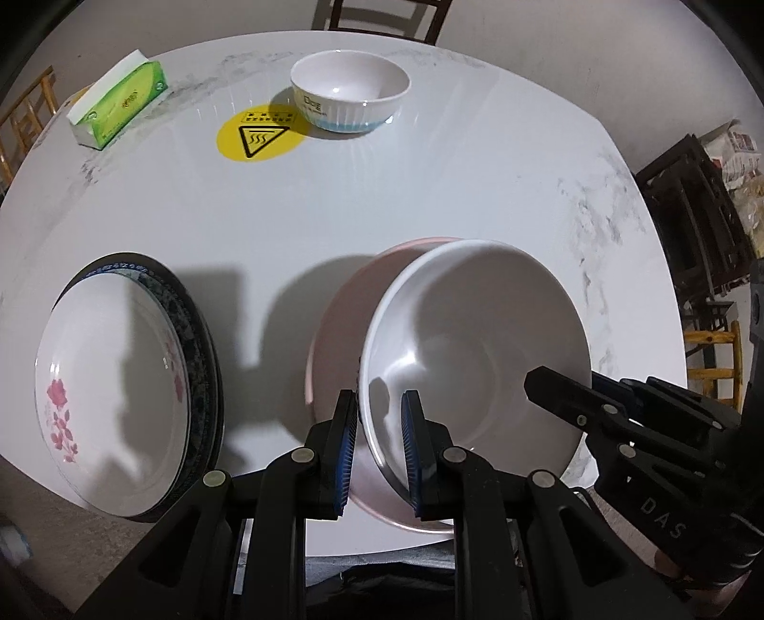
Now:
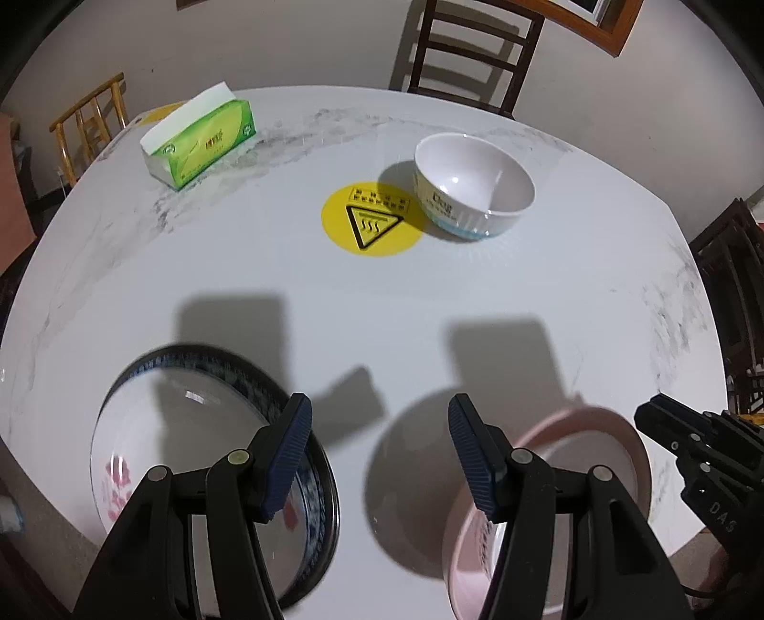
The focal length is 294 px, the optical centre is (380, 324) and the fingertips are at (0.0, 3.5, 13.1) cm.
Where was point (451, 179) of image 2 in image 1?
[333, 89]
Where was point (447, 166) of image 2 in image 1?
[329, 79]
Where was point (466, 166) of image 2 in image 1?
[348, 76]
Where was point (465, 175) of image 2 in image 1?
[347, 84]
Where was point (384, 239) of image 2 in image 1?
[269, 146]
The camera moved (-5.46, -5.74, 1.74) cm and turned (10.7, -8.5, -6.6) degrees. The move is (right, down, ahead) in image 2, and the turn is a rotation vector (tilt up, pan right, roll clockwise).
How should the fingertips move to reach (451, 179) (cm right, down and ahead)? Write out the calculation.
In image 1: (333, 89)
Lens distortion: too large to triangulate
Estimated depth ≈ 27.7 cm
Right of the camera ≈ 7.5 cm
Down from the camera ≈ -15.3 cm
From the fingertips = (right, down, depth) - fingertips = (7.5, -15.3, 27.7) - (0.0, 3.5, 13.1) = (7.5, -18.8, 14.6) cm
Between the fingers? no
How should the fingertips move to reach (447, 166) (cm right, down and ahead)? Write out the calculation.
In image 1: (329, 79)
Lens distortion: too large to triangulate
Estimated depth ≈ 25.9 cm
Right of the camera ≈ 6.7 cm
Down from the camera ≈ -15.9 cm
From the fingertips = (right, down, depth) - fingertips = (6.7, -15.9, 25.9) - (0.0, 3.5, 13.1) = (6.7, -19.4, 12.8) cm
Between the fingers? no
